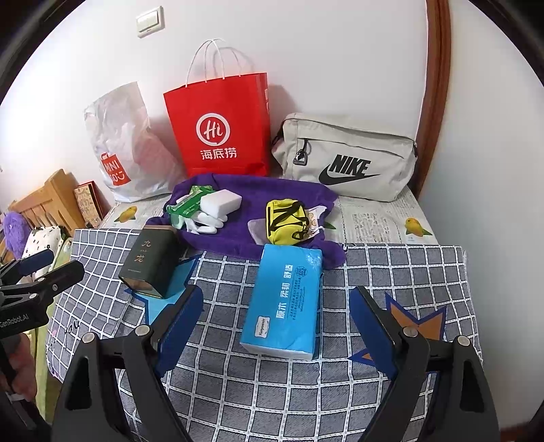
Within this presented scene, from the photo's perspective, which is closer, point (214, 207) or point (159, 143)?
point (214, 207)

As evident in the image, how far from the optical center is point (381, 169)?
42.7 cm

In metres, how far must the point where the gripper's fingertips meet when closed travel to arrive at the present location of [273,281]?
0.147

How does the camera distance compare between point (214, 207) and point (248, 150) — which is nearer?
point (214, 207)

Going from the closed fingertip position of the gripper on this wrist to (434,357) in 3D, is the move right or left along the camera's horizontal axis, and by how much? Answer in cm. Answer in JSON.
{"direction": "right", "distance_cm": 6.1}

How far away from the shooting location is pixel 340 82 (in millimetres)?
441

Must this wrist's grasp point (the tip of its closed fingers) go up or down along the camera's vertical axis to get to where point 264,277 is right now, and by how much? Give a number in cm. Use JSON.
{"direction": "down", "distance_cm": 2.6}

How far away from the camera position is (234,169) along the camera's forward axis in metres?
0.508

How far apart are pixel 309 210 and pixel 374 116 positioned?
385 mm

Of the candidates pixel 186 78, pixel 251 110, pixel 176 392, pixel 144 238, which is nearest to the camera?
pixel 176 392

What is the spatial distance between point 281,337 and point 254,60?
0.600 metres

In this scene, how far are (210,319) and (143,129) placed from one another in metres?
0.466

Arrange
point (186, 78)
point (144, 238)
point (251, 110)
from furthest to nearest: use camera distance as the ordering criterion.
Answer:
1. point (186, 78)
2. point (251, 110)
3. point (144, 238)

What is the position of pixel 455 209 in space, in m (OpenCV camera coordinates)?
(0.506, -0.063, 0.426)

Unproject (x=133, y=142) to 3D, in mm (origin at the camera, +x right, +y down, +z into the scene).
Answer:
(-338, -210, 376)

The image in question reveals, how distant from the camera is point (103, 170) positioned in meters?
0.423

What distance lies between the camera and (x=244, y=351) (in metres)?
0.257

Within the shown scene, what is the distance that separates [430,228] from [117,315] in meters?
0.692

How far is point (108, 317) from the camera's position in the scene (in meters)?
0.273

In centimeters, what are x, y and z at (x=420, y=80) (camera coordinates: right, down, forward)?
(42.9, -45.0, 38.6)

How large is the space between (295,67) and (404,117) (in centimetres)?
35.6

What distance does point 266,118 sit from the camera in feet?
1.515

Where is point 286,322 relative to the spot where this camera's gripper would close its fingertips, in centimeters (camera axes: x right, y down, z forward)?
(1.1, 7.1, 10.2)

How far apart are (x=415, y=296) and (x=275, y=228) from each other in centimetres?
28.4

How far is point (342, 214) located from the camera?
441 millimetres

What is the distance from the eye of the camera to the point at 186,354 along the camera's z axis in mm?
249

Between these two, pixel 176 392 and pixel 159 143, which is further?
pixel 159 143
